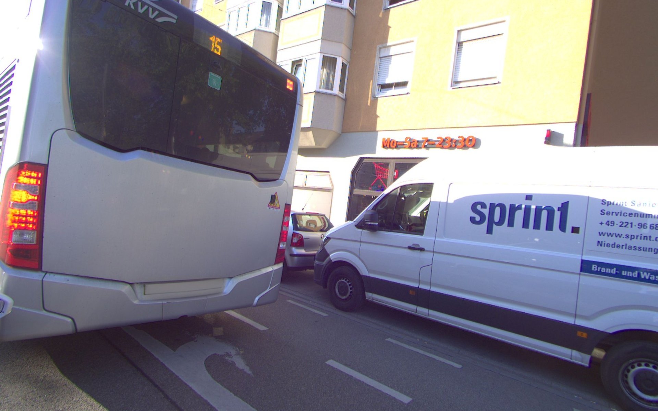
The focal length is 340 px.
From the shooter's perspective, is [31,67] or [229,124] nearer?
[31,67]

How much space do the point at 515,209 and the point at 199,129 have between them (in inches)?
139

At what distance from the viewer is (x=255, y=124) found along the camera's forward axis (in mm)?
3428

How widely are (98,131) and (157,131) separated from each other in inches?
16.1

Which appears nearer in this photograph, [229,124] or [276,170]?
[229,124]

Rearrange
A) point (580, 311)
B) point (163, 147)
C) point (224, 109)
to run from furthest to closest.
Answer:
1. point (580, 311)
2. point (224, 109)
3. point (163, 147)

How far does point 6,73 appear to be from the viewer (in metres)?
2.62

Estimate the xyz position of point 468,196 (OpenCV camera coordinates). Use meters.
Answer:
(1.77, -0.23, 4.34)

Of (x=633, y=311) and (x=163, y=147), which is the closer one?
(x=163, y=147)

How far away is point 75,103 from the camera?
7.53 ft

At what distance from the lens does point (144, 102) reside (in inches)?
103

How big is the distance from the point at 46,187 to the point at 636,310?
5.01 meters

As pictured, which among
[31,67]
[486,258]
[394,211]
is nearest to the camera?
[31,67]

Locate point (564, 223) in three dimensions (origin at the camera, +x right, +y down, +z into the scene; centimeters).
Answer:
(253, 9, 366)

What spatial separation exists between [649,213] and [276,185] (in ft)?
12.3

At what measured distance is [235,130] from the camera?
3239 millimetres

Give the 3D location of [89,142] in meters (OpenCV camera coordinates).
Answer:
(-1.79, -0.52, 2.51)

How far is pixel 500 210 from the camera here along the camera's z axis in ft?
13.4

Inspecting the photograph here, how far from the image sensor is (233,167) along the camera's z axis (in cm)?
329

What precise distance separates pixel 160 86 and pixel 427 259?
11.8 feet

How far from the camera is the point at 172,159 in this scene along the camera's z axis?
2.80 metres

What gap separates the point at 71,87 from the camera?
7.46 feet

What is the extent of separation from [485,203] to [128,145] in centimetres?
384
